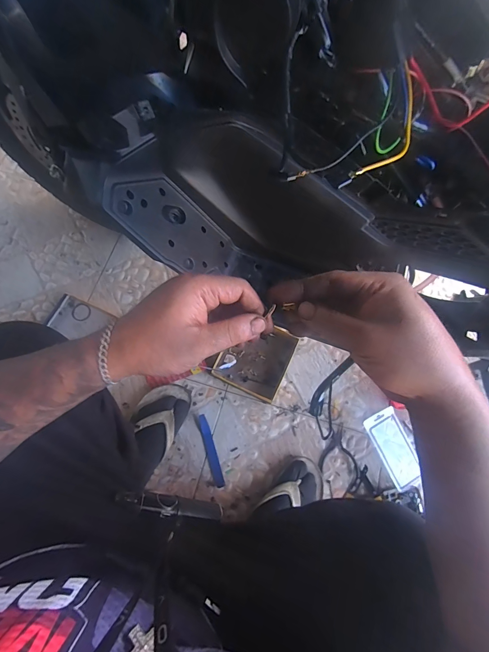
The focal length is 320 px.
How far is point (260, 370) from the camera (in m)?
0.768
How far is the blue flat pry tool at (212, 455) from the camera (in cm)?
73.1
